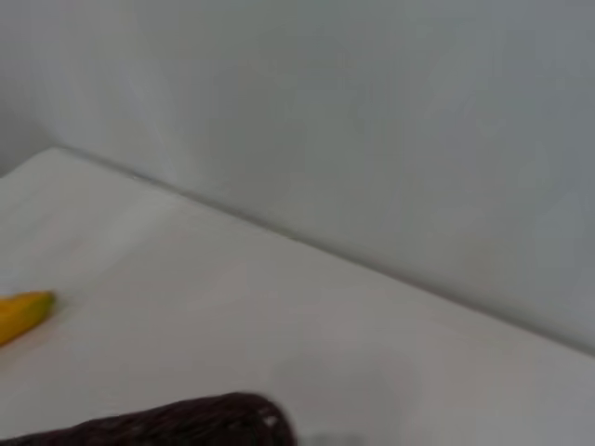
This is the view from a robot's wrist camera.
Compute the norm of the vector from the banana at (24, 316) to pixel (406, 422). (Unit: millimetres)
361 mm
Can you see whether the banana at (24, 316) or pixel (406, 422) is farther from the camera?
the banana at (24, 316)
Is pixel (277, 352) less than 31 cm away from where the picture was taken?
no
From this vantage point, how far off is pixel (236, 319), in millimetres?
497 mm
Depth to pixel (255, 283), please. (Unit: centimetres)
52.8 cm
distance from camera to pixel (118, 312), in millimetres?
533 mm
